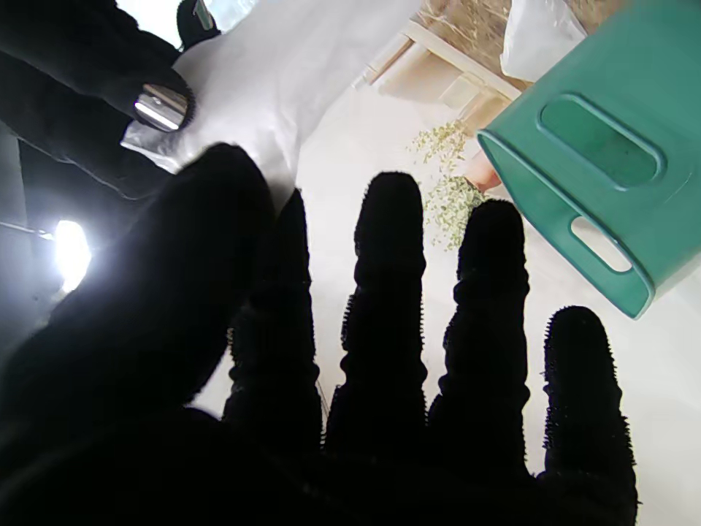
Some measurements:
How far is pixel x=541, y=245 from where the picture was taken? Don't use digits.
Six hundred twenty-two millimetres.
Estimate the distance from the camera to pixel x=51, y=272. Don't use digits.
Two thousand three hundred five millimetres.
For this photo, is pixel x=688, y=232 or pixel x=491, y=99 closer to the camera?
Pixel x=688, y=232.
Which one is farther, camera-wise: pixel x=596, y=88 or pixel x=339, y=248?
Pixel x=339, y=248.
What is the depth value of pixel x=20, y=231? Don't use digits.
Two thousand three hundred forty-four millimetres.
Pixel x=339, y=248 and pixel x=51, y=272: distance? Don't use digits.
Two thousand two hundred nineteen millimetres.
How far is it from pixel x=596, y=88 over to pixel x=20, y=231? Don't use digits.
Two thousand nine hundred sixty-three millimetres.
